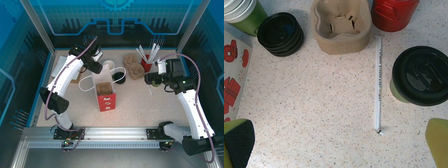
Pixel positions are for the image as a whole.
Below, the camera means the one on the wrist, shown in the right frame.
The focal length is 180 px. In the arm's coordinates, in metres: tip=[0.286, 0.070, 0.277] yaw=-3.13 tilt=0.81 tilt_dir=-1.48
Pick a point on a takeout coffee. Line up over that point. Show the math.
Takeout coffee: pixel (423, 76)
Spot straight below the gripper: (349, 125)
Error right in the picture ≈ 0.108 m
Error up in the picture ≈ 0.064 m
Picture right, in the arm's axes = (cos(yaw), sin(yaw)) = (cos(-3.13), sin(-3.13)) = (-1.000, -0.012)
Picture up, in the arm's axes = (-sin(yaw), cos(yaw)) = (0.012, -1.000)
Move = error right × picture right + error up × picture up = 0.108 × (-1.000, -0.012) + 0.064 × (0.012, -1.000) = (-0.107, -0.065) m
Target = tip + move = (0.286, 0.070) + (-0.107, -0.065) = (0.179, 0.005) m
Distance to move = √((-0.107)² + (-0.065)²) = 0.125 m
Already lined up (within 0.02 m)? 0.125 ≥ 0.02, so no
